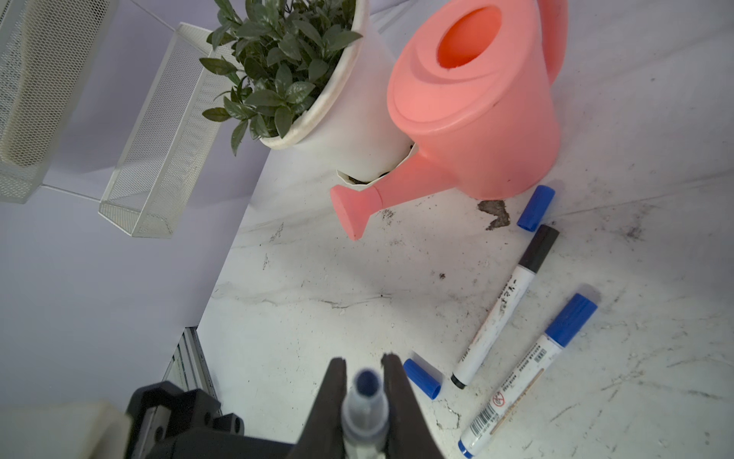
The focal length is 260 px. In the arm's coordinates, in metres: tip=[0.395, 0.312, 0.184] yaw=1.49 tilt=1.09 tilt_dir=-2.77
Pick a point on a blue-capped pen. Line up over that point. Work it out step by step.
Blue-capped pen: pixel (528, 373)
Spot straight below the gripper: (359, 369)
Offset right in the picture ≈ 0.028 m
Offset up in the picture ≈ -0.007 m
Picture right, in the arm's axes = (cos(yaw), sin(yaw)) = (cos(1.49), sin(1.49)) = (0.081, 0.997)
Picture up, in the arm's axes = (-sin(yaw), cos(yaw)) = (-0.997, 0.081)
Move = offset right × picture right + offset up × picture up = 0.028 × (0.081, 0.997) + (-0.007) × (-0.997, 0.081) = (0.009, 0.027) m
Target = tip + move = (0.395, 0.312) + (0.009, 0.027) = (0.404, 0.339) m
Distance to move = √(0.009² + 0.027²) = 0.028 m
Lined up before moving (within 0.02 m)? 0.028 ≥ 0.02, so no
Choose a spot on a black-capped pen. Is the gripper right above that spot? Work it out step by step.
Black-capped pen: pixel (505, 306)
Spot straight below the gripper: (359, 369)
Offset right in the picture ≈ 0.023 m
Offset up in the picture ≈ 0.035 m
Picture right, in the arm's axes = (cos(yaw), sin(yaw)) = (cos(1.49), sin(1.49)) = (0.081, 0.997)
Picture up, in the arm's axes = (-sin(yaw), cos(yaw)) = (-0.997, 0.081)
Move = offset right × picture right + offset up × picture up = 0.023 × (0.081, 0.997) + 0.035 × (-0.997, 0.081) = (-0.033, 0.026) m
Target = tip + move = (0.395, 0.312) + (-0.033, 0.026) = (0.362, 0.338) m
Distance to move = √((-0.033)² + 0.026²) = 0.042 m
Lined up (within 0.02 m)? 0.042 ≥ 0.02, so no
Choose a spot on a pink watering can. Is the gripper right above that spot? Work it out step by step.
Pink watering can: pixel (476, 107)
Spot straight below the gripper: (359, 369)
Offset right in the picture ≈ 0.054 m
Offset up in the picture ≈ 0.119 m
Picture right, in the arm's axes = (cos(yaw), sin(yaw)) = (cos(1.49), sin(1.49)) = (0.081, 0.997)
Picture up, in the arm's axes = (-sin(yaw), cos(yaw)) = (-0.997, 0.081)
Move = offset right × picture right + offset up × picture up = 0.054 × (0.081, 0.997) + 0.119 × (-0.997, 0.081) = (-0.114, 0.063) m
Target = tip + move = (0.395, 0.312) + (-0.114, 0.063) = (0.281, 0.375) m
Distance to move = √((-0.114)² + 0.063²) = 0.130 m
Lined up (within 0.02 m)? 0.130 ≥ 0.02, so no
